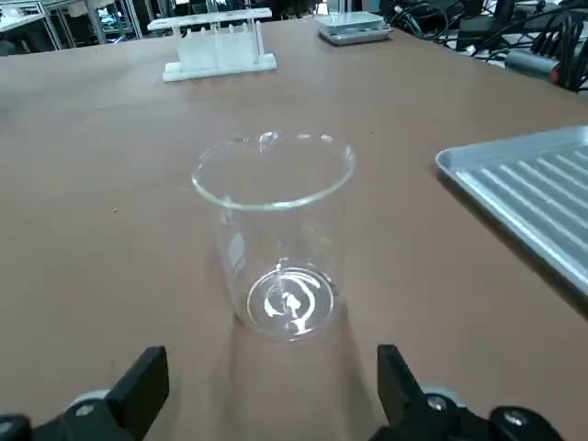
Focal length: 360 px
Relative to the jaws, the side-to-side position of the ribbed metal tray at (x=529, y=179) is 21.7 cm to the right.
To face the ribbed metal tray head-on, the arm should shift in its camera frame up.
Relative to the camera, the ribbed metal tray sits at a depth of 31.6 cm.
